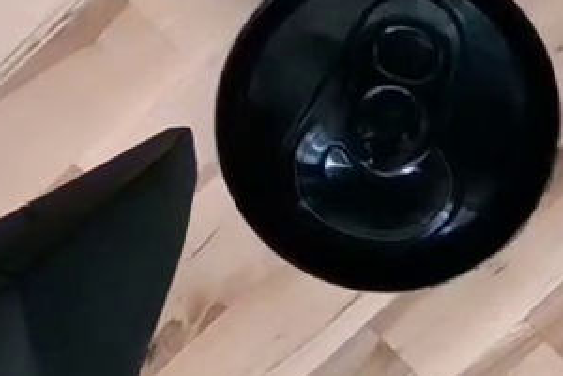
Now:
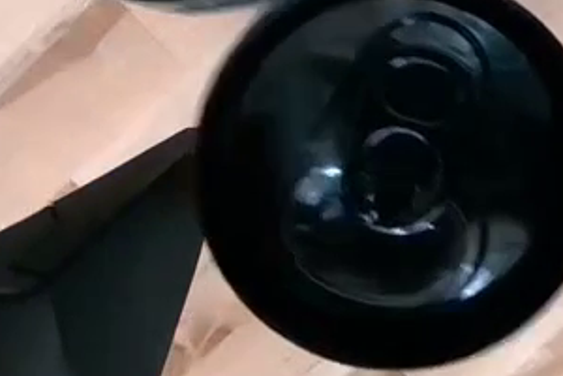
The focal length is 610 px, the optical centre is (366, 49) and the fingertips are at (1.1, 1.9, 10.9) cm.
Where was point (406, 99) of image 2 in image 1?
[395, 62]
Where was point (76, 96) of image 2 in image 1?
[80, 82]
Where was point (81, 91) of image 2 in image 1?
[85, 77]
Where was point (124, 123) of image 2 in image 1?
[128, 108]
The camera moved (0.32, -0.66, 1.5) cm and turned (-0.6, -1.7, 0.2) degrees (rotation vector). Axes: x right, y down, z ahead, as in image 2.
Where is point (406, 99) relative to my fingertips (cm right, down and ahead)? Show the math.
Match in image 1: (395, 62)
Lens distortion: small
Without the rotation = (395, 62) rotated by (0.6, 1.7, -0.2) degrees = (413, 55)
Disparity in y = 55 - 99 = -44 px
Pixels from centre = 55 - 49 = 6 px
Depth = (focal length · move down - pixels from centre · move ahead) / disparity = (610 · (-0.66) - 6 · 1.5) / (-44) = (-402.6 - 9) / (-44) = -411.6 / (-44) = 9.4 cm
Right of the camera = (x - centre x) · depth / focal length = (406 - 366) · 9.4 / 610 = 0.6 cm
Down from the camera = (y - centre y) · depth / focal length = (99 - 49) · 9.4 / 610 = 0.8 cm
From the fingertips = (right, down, depth) - fingertips = (0.6, 0.8, 9.4) - (1.1, 1.9, 10.9) = (-0.5, -1.1, -1.5) cm
Between the fingers? maybe
